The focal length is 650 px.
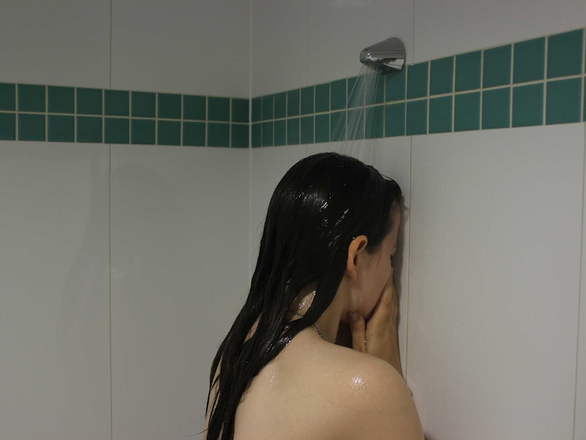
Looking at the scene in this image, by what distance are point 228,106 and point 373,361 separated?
3.69ft

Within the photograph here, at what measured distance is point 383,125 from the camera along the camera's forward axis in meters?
1.49

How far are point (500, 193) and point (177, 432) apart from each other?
1.32 m

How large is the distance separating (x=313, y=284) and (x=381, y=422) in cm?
31

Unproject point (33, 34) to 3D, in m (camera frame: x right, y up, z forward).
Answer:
(-0.69, 0.49, 1.74)

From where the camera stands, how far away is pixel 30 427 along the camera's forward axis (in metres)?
1.79

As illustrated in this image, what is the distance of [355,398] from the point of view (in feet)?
3.70

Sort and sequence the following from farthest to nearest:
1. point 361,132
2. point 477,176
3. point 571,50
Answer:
1. point 361,132
2. point 477,176
3. point 571,50

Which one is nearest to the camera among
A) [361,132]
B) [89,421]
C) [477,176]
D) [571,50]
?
[571,50]

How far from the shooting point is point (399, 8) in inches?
55.8

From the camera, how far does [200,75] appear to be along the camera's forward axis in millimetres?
1980

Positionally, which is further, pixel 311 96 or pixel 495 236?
pixel 311 96

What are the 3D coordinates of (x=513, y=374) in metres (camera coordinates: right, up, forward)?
(0.39, -0.28, 1.16)

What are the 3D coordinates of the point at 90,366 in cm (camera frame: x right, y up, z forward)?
(-58, -42, 186)

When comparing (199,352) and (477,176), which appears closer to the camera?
(477,176)

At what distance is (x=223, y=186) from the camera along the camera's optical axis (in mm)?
2048

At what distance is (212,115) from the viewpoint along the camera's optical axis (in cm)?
201

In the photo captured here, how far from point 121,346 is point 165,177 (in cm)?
51

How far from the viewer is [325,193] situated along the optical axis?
1301 millimetres

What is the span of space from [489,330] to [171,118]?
1.15 metres

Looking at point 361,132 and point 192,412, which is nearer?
point 361,132

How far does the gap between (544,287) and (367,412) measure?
0.37 metres

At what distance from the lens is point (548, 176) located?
3.54 ft
